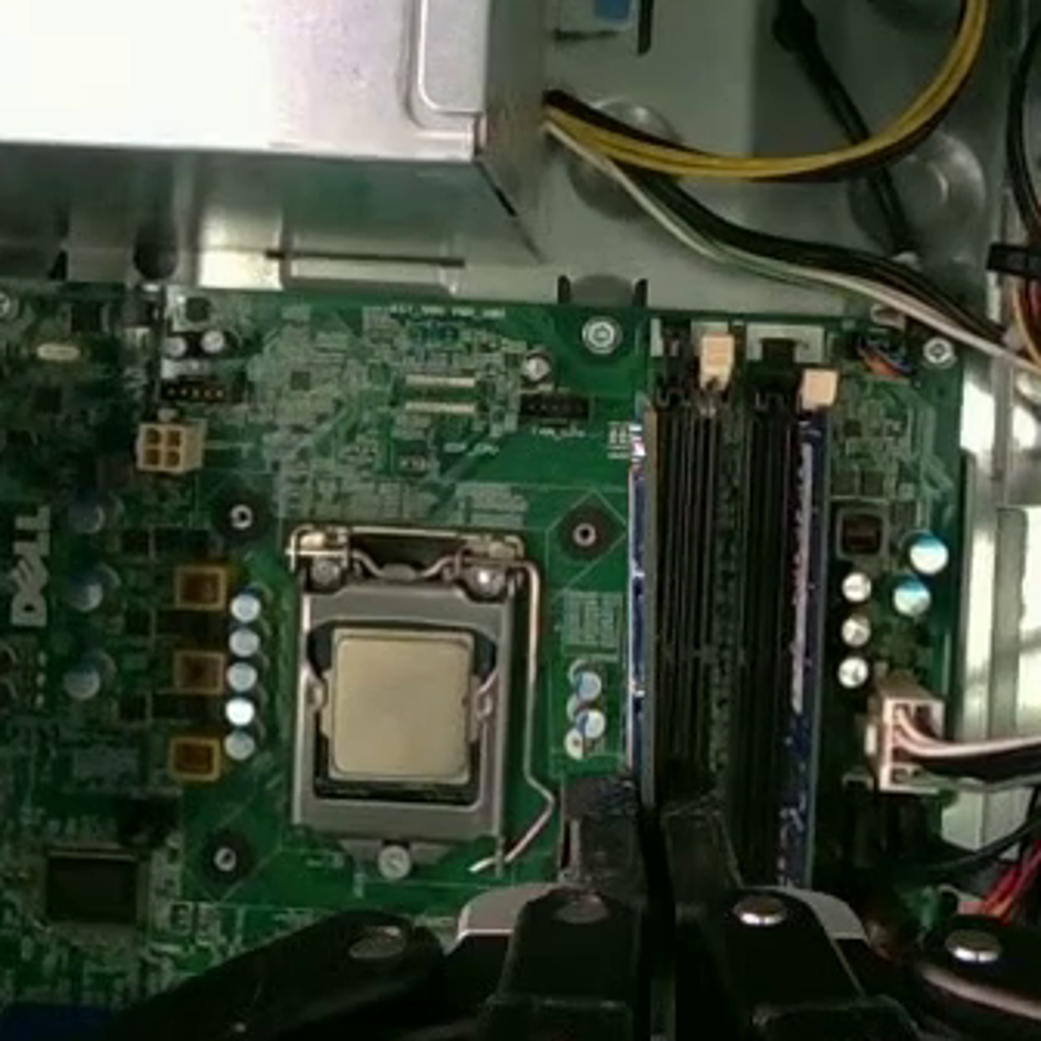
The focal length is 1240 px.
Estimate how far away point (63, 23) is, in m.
0.126
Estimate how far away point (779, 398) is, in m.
0.258
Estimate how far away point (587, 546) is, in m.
0.265
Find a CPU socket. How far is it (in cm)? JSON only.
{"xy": [407, 639], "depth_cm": 26.1}
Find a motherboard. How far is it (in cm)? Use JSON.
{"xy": [277, 596], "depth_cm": 26.5}
